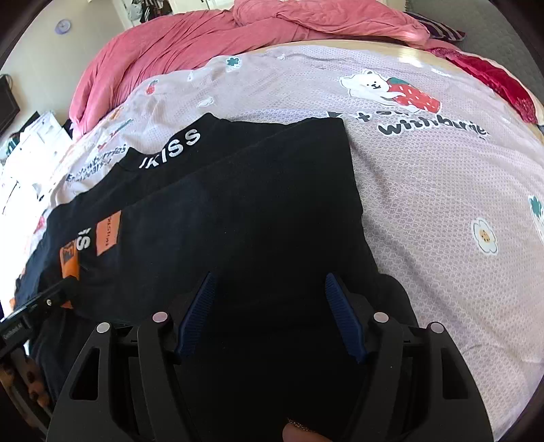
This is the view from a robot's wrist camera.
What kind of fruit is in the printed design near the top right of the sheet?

A strawberry

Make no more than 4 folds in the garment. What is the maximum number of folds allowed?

4 folds

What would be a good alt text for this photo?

A black garment with orange patches and white lettering is spread out in front of a pair of dark gripper fingers.

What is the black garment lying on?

A bed with a printed sheet

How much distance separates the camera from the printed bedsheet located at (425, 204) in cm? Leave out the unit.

12.7

